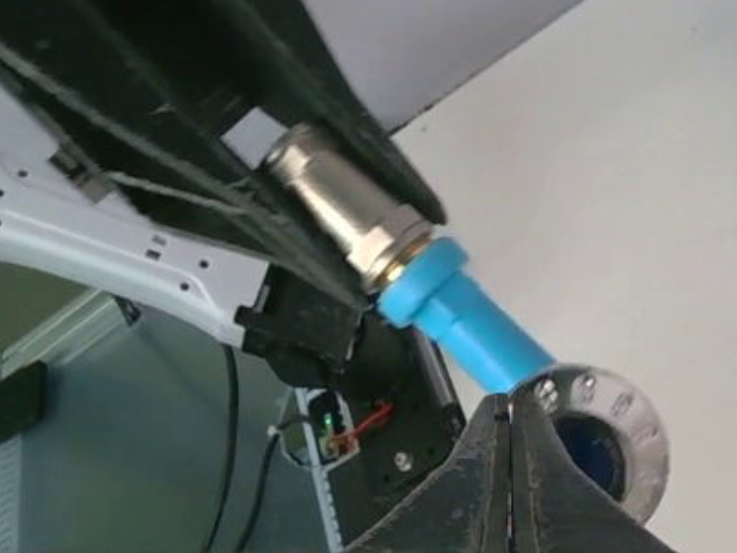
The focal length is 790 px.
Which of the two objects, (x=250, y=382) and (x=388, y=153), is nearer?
(x=388, y=153)

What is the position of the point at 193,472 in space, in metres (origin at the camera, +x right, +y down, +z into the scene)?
(-0.147, 0.169, 0.707)

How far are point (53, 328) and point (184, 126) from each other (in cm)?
80.9

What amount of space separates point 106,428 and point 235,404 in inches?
6.62

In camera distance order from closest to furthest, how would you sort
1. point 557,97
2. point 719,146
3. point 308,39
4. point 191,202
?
point 308,39
point 191,202
point 719,146
point 557,97

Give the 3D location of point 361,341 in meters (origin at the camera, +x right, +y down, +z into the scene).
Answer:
(-0.003, 0.048, 0.587)

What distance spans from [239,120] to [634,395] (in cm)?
14.7

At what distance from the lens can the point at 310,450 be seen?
636 millimetres

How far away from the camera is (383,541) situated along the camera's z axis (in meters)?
0.083

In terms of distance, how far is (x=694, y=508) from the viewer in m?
0.436

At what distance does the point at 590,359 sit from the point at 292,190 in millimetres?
371

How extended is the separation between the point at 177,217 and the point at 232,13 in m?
0.062

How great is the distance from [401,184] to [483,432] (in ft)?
0.353

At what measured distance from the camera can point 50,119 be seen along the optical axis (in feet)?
0.728

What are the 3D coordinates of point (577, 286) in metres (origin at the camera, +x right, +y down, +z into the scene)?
(0.155, 0.007, 0.565)

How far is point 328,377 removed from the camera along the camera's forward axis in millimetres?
550

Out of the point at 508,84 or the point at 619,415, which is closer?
the point at 619,415

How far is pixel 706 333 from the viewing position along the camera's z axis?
48.5cm

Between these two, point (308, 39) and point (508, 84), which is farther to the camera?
point (508, 84)

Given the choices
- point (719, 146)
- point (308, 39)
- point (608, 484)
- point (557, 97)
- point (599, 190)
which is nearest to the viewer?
point (608, 484)

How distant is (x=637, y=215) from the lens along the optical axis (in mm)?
564

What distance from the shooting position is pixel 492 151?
0.687 metres

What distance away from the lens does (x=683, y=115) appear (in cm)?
58.3
